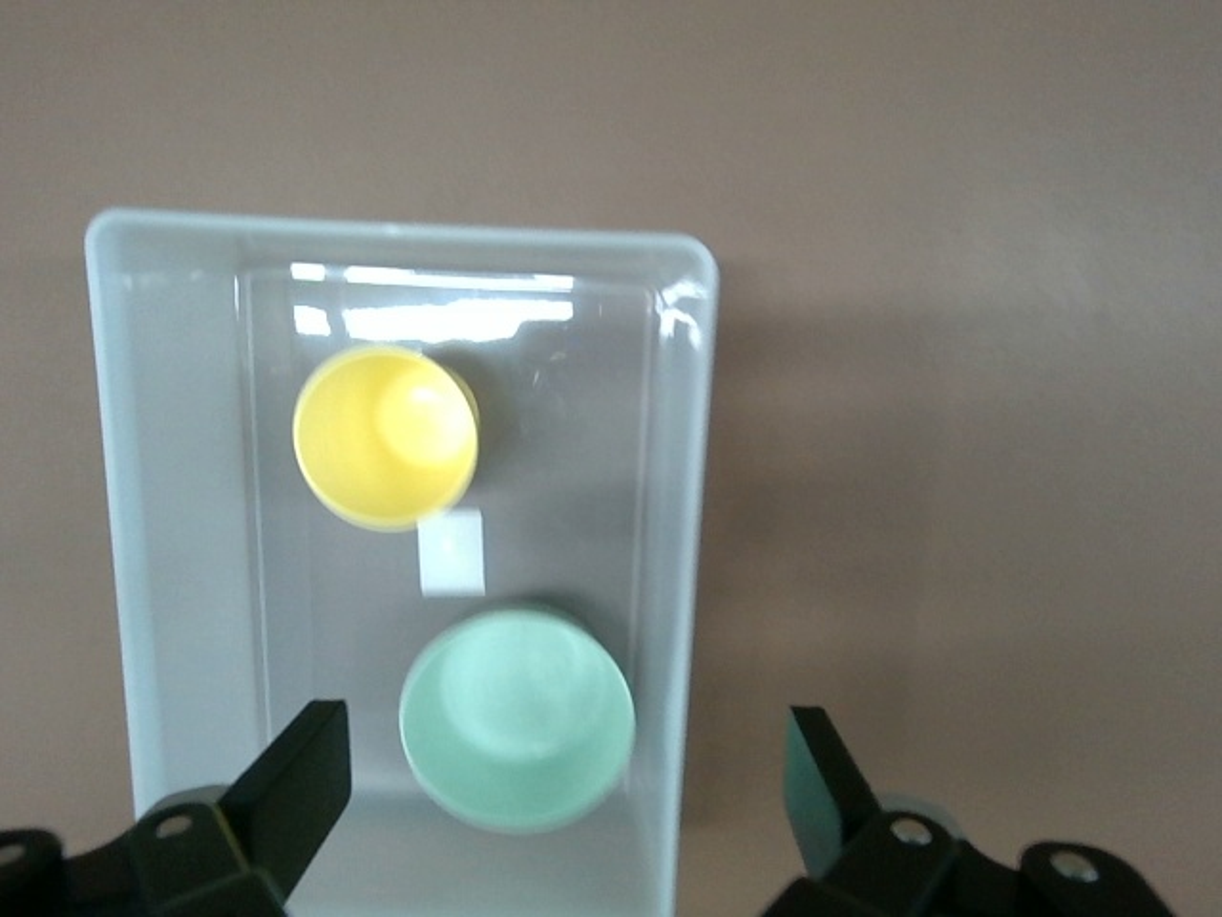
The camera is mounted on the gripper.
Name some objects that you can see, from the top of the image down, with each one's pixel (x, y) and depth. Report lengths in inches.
1. white plastic tray: [587, 358], 15.6 in
2. yellow cup: [384, 436], 15.6 in
3. green cup: [512, 719], 17.0 in

